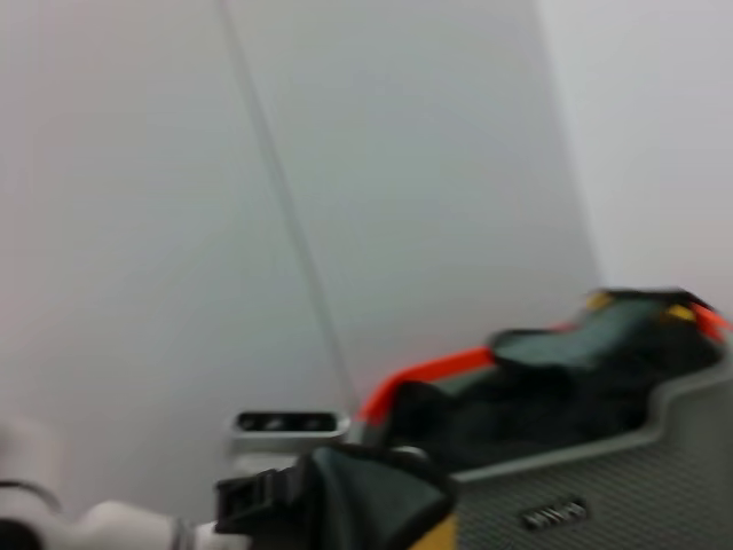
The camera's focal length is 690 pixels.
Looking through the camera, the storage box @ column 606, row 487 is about 61.4cm away.
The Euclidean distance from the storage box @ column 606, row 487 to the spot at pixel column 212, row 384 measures 45.9cm.
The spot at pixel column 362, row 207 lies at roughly 87.7cm from the camera.
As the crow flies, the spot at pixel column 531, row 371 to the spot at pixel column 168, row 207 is 46.9cm.
